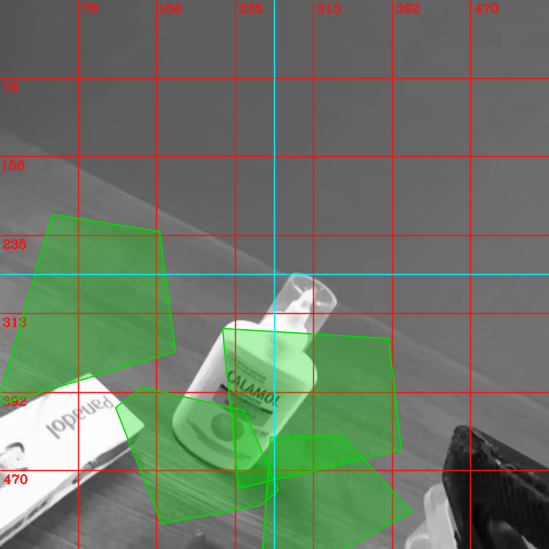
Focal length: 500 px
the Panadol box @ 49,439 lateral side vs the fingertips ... Left
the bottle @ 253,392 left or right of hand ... Right
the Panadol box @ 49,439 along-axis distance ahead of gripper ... 119 mm
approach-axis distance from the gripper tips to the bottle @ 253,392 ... 159 mm
